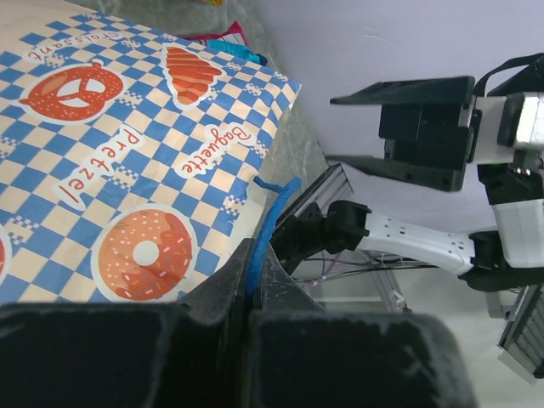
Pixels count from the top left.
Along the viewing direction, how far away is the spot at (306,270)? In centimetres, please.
About 78.8 centimetres from the camera.
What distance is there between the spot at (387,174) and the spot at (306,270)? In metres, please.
Roughly 0.491 metres in a straight line.
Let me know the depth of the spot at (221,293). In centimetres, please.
8.7 centimetres from the camera.
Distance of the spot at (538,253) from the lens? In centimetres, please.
That's 48.4 centimetres.
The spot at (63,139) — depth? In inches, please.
It's roughly 6.7 inches from the lens.
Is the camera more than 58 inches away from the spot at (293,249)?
No.
